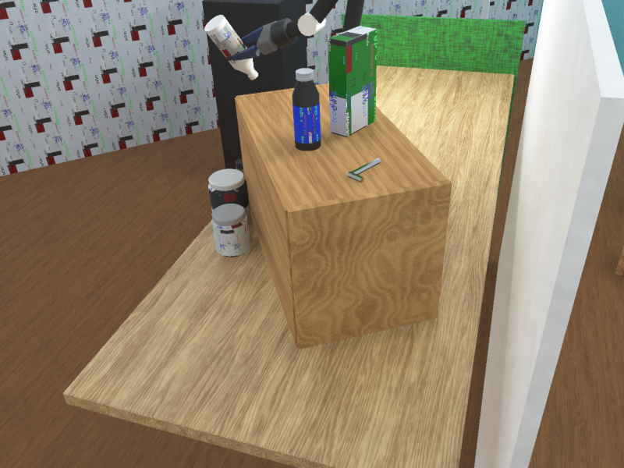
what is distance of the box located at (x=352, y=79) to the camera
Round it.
41 in

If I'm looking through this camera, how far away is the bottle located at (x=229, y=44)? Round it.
68 in

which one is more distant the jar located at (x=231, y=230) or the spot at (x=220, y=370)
the jar located at (x=231, y=230)

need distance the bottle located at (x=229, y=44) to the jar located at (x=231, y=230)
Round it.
29 in

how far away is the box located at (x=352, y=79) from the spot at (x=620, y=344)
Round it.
68 in

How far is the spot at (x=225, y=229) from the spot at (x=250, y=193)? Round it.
5 in

